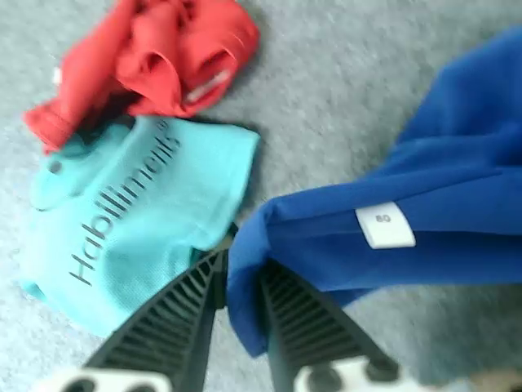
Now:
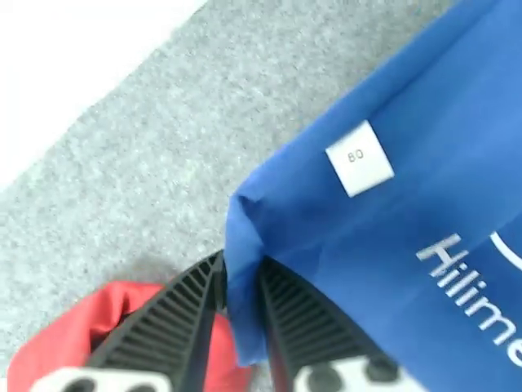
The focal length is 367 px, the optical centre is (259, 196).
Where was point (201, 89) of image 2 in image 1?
out of view
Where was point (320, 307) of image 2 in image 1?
on the gripper
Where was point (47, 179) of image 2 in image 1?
out of view
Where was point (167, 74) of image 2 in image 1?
out of view
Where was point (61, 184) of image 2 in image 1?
out of view
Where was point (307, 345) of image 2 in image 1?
on the gripper
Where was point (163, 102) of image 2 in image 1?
out of view
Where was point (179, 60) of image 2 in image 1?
out of view
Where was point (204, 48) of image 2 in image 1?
out of view
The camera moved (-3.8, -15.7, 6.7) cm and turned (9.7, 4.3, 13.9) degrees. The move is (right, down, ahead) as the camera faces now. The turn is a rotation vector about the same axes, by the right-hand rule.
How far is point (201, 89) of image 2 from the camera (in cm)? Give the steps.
Same point in image 1: out of view, so can't triangulate
Depth by eye ≈ 28.9 cm
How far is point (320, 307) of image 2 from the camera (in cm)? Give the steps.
Same point in image 1: it moves with the camera, so can't triangulate
Depth by eye ≈ 9.9 cm
